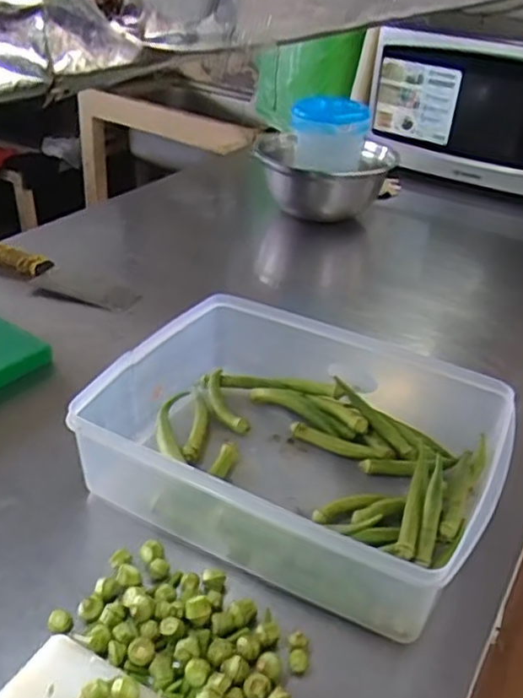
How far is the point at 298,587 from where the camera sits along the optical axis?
54.9 centimetres

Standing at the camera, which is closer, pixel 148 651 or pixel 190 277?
pixel 148 651

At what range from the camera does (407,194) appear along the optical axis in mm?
1554

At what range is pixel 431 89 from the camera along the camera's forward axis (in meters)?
1.492

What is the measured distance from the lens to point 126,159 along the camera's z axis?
2.238 m

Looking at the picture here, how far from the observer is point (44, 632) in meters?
0.519

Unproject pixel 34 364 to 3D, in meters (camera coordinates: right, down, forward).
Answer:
(-0.280, 0.019, 0.810)

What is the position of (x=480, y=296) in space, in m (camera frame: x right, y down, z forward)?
(0.376, -0.089, 1.115)

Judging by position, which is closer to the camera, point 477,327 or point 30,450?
point 30,450

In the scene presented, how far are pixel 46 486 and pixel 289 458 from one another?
0.255 meters

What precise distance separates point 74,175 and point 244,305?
170.3 cm

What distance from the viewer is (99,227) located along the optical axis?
1401mm

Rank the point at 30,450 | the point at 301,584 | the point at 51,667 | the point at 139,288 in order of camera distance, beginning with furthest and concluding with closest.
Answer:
1. the point at 139,288
2. the point at 30,450
3. the point at 301,584
4. the point at 51,667

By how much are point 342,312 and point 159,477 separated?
1.701ft

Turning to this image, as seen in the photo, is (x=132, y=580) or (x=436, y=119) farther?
(x=436, y=119)

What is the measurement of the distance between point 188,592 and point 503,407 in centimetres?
36.6

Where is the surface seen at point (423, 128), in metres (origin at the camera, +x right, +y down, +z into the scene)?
(0.384, -0.520, 1.551)

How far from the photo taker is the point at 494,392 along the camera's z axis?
0.674m

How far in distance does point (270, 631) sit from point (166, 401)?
0.313 meters

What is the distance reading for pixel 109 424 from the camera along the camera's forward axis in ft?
2.226

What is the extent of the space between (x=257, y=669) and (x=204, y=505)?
0.447ft

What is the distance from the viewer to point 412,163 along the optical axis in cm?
163.4

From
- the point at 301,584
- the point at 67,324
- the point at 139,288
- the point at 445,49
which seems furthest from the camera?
the point at 445,49
